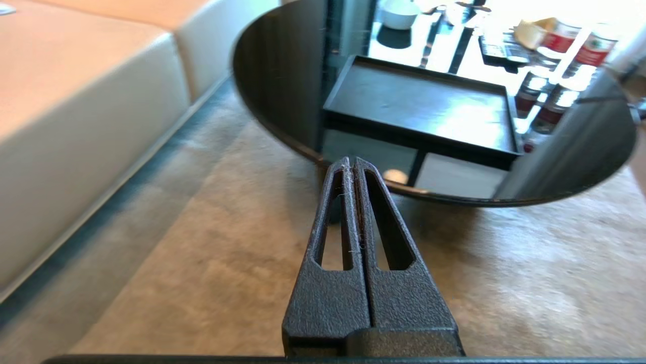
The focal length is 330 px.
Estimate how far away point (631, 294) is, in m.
0.876
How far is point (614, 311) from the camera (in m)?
0.840
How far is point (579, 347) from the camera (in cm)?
77.1
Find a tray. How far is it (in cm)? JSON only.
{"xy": [416, 107], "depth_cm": 64.6}
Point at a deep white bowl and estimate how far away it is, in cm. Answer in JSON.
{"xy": [395, 14], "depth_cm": 89.6}
